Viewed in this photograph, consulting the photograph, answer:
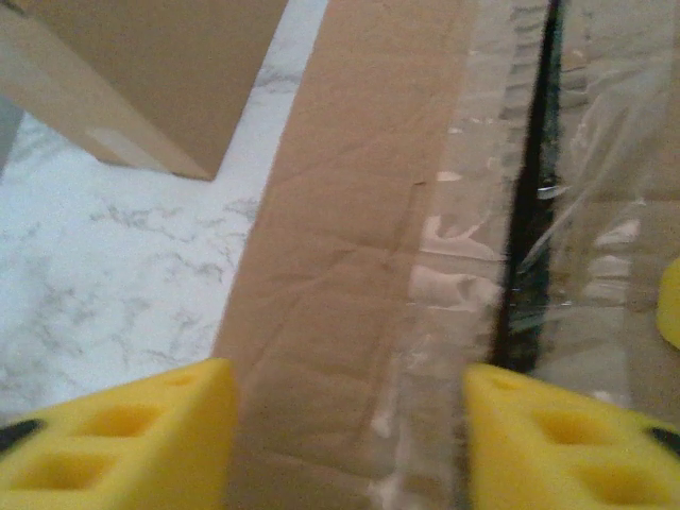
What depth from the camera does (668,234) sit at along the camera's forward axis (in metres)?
0.09

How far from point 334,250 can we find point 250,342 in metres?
0.03

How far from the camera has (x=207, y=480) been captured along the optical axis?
83 mm

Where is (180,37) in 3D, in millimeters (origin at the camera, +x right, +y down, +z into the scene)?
(-107, -145, 278)

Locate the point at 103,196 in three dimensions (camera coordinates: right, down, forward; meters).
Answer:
(-0.213, -0.052, 0.375)

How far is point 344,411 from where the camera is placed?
0.09m

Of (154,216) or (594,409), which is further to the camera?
(154,216)

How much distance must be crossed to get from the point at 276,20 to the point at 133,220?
0.724 feet

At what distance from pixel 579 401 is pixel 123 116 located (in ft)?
0.96

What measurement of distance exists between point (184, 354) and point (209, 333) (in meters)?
0.02

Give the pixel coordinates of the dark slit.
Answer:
(526, 213)

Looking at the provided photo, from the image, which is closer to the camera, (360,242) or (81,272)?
(360,242)

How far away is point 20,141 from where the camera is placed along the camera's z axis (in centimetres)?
44.2

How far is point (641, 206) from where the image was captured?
9.4 cm

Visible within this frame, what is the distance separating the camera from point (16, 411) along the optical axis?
32.4cm

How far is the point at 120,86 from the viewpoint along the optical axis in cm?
24.5

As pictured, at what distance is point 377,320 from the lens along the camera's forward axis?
9.8 centimetres

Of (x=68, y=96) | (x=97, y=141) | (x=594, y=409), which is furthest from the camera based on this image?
(x=97, y=141)
